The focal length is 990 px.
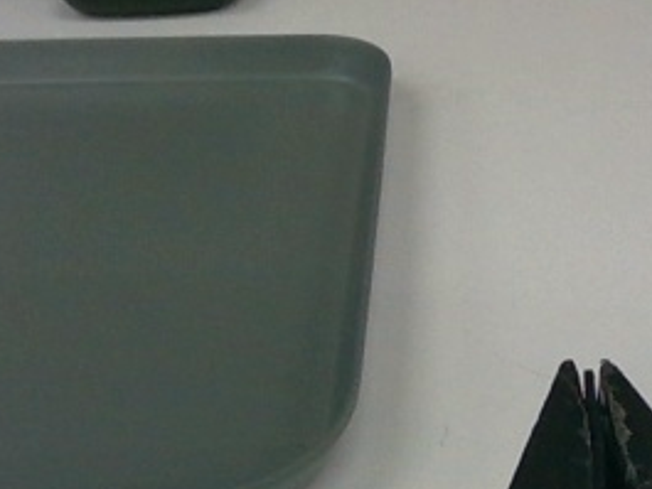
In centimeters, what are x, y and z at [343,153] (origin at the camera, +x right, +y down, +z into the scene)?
(0.7, -3.6, 38.1)

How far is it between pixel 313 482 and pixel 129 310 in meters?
0.10

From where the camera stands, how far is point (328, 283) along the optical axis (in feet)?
1.02

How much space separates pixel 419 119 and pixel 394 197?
0.07 m

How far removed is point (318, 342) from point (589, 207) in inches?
4.40

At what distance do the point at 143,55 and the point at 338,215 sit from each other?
5.87 inches

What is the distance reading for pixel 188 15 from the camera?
20.73 inches

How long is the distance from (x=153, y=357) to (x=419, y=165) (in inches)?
5.03

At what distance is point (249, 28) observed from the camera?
50.2 cm

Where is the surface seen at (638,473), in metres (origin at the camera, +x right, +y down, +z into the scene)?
(0.026, 0.019, 0.080)

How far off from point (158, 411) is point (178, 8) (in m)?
0.30

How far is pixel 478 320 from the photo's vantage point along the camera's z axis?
0.947ft

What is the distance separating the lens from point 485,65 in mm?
444

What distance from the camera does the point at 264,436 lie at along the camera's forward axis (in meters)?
0.27

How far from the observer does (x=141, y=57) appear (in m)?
0.45

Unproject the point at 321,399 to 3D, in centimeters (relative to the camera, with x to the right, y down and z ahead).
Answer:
(0.0, 4.1, 27.2)

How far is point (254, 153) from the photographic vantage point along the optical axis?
0.39m

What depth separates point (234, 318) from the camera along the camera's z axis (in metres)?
0.30
